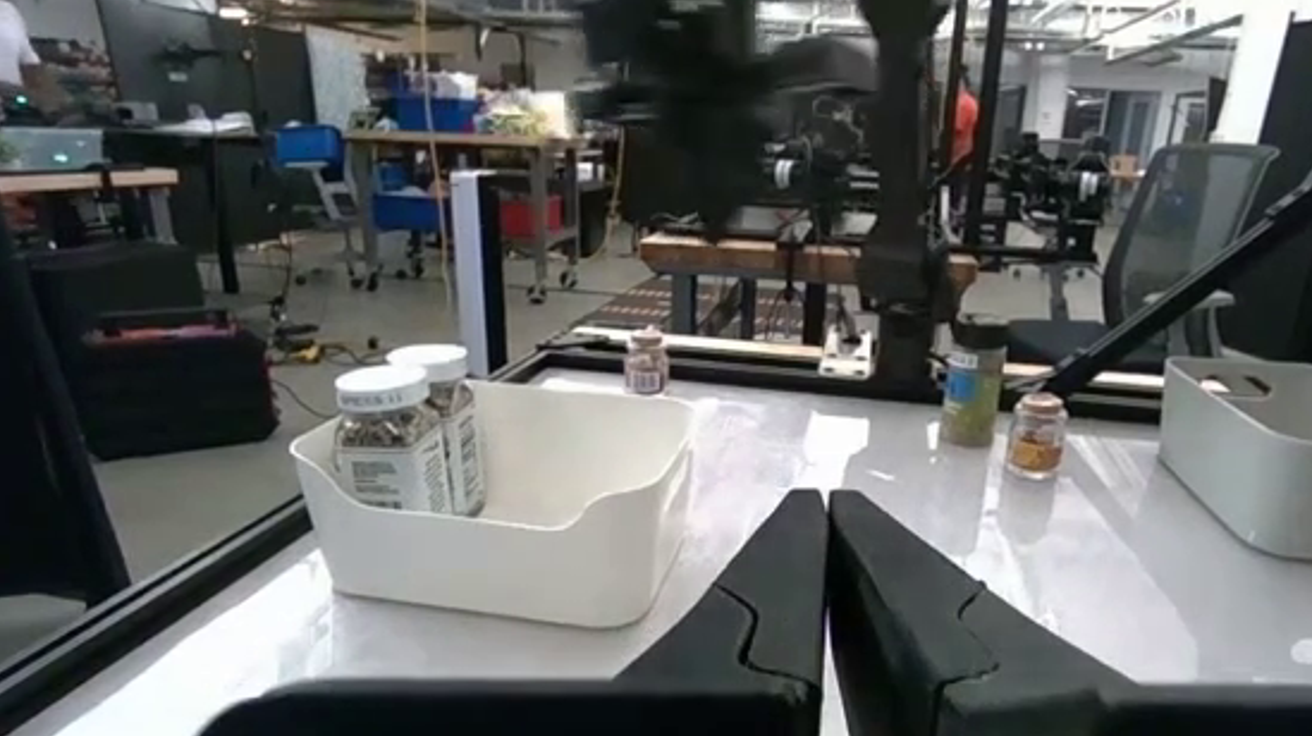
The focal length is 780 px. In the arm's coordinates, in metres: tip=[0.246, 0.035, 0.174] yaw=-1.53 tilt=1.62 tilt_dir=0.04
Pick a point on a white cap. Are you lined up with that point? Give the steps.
White cap: at (381, 388)
Going straight down, the gripper lands: below the picture
Error right in the picture ~ -0.196 m
Error up in the picture ~ 0.263 m
Picture right, in the arm's axes = (cos(yaw), sin(yaw)) = (cos(-1.53), sin(-1.53)) = (0.041, -0.999)
Picture up, in the arm's axes = (-sin(yaw), cos(yaw)) = (0.999, 0.041)
Move = error right * picture right + error up * picture up = -0.196 * (0.041, -0.999) + 0.263 * (0.999, 0.041) = (0.255, 0.207) m
Goal = tip + move = (0.246, 0.035) + (0.255, 0.207) = (0.501, 0.242) m
Distance to move = sqrt(0.255**2 + 0.207**2) = 0.328 m
Lined up (within 0.02 m)? 0.328 >= 0.02, so no
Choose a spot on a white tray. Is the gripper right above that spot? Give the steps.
White tray: at (560, 555)
Going straight down, the gripper lands: below the picture
Error right in the picture ~ -0.103 m
Error up in the picture ~ 0.228 m
Picture right, in the arm's axes = (cos(yaw), sin(yaw)) = (cos(-1.53), sin(-1.53)) = (0.041, -0.999)
Picture up, in the arm's axes = (-sin(yaw), cos(yaw)) = (0.999, 0.041)
Move = error right * picture right + error up * picture up = -0.103 * (0.041, -0.999) + 0.228 * (0.999, 0.041) = (0.224, 0.112) m
Goal = tip + move = (0.246, 0.035) + (0.224, 0.112) = (0.470, 0.147) m
Distance to move = sqrt(0.224**2 + 0.112**2) = 0.250 m
Lined up (within 0.02 m)? 0.250 >= 0.02, so no
